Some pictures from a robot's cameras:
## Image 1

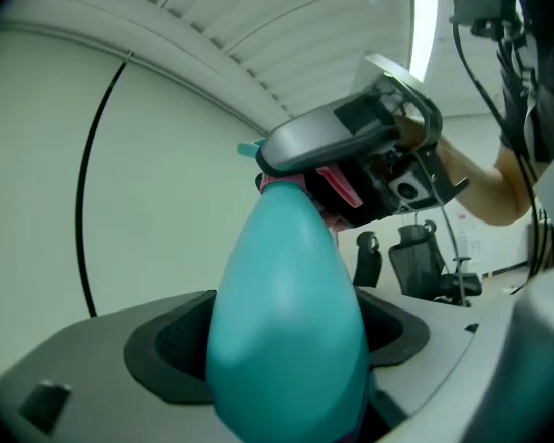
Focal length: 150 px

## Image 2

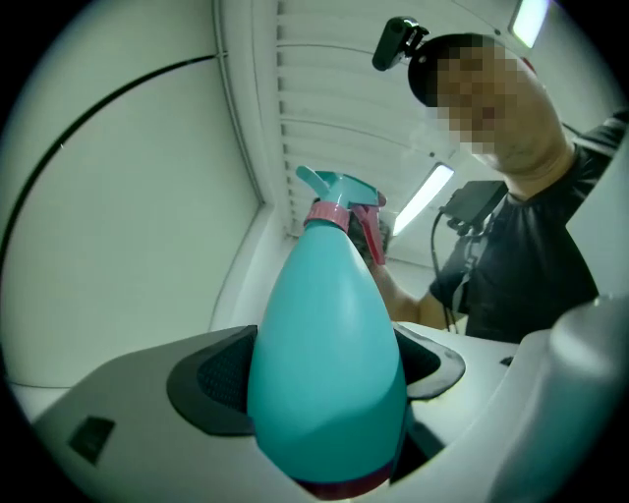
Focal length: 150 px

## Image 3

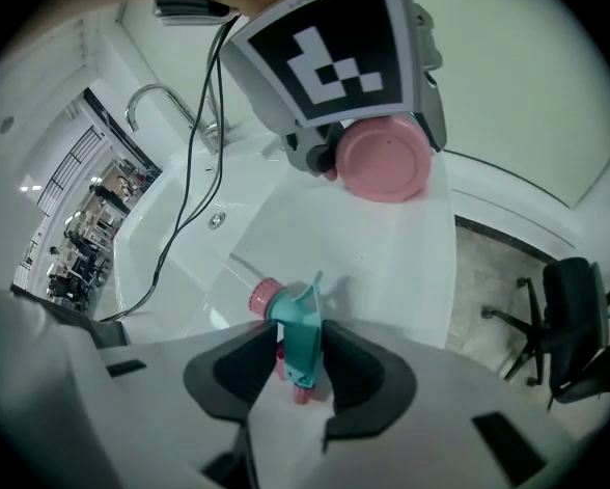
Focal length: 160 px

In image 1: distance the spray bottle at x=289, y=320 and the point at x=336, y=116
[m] 0.098m
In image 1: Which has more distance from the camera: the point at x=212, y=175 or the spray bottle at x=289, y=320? the point at x=212, y=175
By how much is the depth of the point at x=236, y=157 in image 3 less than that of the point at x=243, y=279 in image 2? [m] 1.229m
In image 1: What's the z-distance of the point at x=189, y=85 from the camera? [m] 0.919m
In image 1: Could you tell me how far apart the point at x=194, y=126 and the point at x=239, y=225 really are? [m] 0.920m
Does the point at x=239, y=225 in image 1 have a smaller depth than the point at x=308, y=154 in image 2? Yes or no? yes
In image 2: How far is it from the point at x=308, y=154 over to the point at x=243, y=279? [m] 1.651m
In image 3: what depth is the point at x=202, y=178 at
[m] 0.456m
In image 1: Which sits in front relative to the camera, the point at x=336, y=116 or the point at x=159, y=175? the point at x=336, y=116
